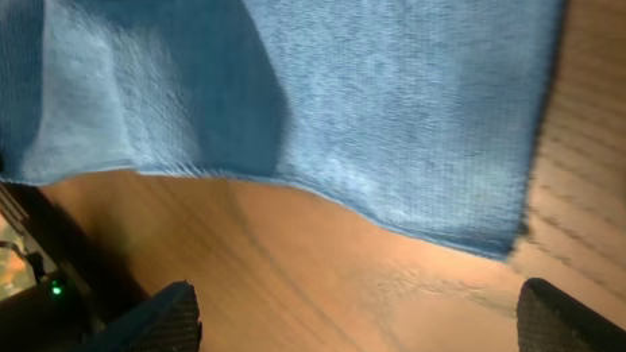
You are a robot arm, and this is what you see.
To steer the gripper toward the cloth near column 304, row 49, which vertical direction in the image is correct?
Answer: up
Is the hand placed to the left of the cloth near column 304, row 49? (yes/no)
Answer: No
